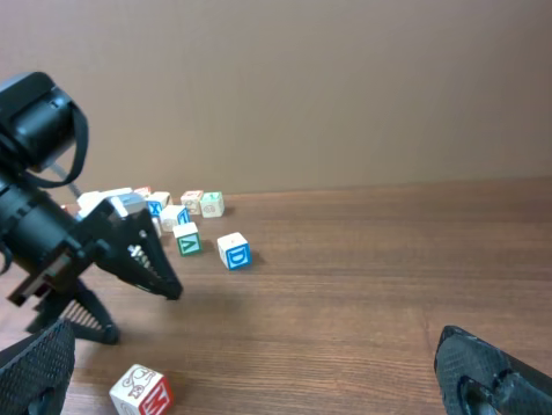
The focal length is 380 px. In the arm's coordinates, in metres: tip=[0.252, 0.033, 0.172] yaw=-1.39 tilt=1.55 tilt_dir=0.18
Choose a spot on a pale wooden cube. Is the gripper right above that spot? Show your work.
Pale wooden cube: at (141, 397)
Where the gripper would land: below the image
Gap right in the image ≈ -0.103 m
Gap up in the image ≈ 0.112 m
Image right, in the arm's axes = (cos(yaw), sin(yaw)) = (cos(-1.39), sin(-1.39)) = (0.180, -0.984)
Image up, in the arm's axes = (-sin(yaw), cos(yaw)) = (0.984, 0.180)
Move = gap right × image right + gap up × image up = -0.103 × (0.180, -0.984) + 0.112 × (0.984, 0.180) = (0.092, 0.122) m
Target = tip + move = (0.252, 0.033) + (0.092, 0.122) = (0.344, 0.155) m
Length of the move = √(0.092² + 0.122²) = 0.153 m
Lined up (within 0.02 m)? 0.153 ≥ 0.02, so no
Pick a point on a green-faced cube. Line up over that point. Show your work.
Green-faced cube: at (185, 231)
Where the gripper would land: below the image
Gap right in the image ≈ -0.116 m
Gap up in the image ≈ 0.363 m
Image right, in the arm's axes = (cos(yaw), sin(yaw)) = (cos(-1.39), sin(-1.39)) = (0.180, -0.984)
Image up, in the arm's axes = (-sin(yaw), cos(yaw)) = (0.984, 0.180)
Move = gap right × image right + gap up × image up = -0.116 × (0.180, -0.984) + 0.363 × (0.984, 0.180) = (0.336, 0.179) m
Target = tip + move = (0.252, 0.033) + (0.336, 0.179) = (0.588, 0.212) m
Length of the move = √(0.336² + 0.179²) = 0.381 m
Lined up before moving (within 0.02 m)? 0.381 ≥ 0.02, so no
